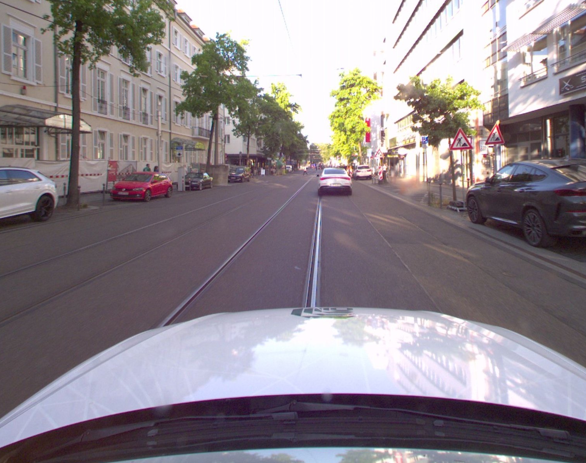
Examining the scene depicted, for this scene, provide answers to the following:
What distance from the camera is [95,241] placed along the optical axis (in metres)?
8.41

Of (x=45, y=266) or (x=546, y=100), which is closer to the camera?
(x=45, y=266)

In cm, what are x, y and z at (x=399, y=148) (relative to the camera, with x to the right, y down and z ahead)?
(1270, -972, 4326)

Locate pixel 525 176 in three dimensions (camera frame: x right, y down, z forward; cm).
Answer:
(491, -112, 760)

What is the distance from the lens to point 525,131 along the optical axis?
1811cm

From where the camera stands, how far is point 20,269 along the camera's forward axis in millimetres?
6368

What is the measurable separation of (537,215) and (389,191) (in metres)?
15.9

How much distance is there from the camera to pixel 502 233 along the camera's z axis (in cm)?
852

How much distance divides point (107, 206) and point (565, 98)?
1839 centimetres

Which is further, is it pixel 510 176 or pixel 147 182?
pixel 147 182

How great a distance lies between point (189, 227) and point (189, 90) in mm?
24487

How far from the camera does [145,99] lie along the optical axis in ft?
98.9

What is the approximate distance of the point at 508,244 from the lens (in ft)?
24.1

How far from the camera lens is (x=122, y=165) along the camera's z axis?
2543cm

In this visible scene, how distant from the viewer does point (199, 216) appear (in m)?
12.2

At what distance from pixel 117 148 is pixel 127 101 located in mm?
3853

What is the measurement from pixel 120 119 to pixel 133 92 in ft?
9.70

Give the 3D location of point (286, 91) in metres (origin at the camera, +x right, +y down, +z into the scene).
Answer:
(-1.21, -25.24, 65.96)

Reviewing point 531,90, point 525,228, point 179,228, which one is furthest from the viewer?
point 531,90

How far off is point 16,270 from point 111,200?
1428 cm

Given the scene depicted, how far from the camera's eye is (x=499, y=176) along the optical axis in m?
8.57

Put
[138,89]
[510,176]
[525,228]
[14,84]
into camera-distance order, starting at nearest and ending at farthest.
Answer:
[525,228]
[510,176]
[14,84]
[138,89]

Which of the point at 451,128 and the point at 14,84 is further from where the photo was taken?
the point at 14,84
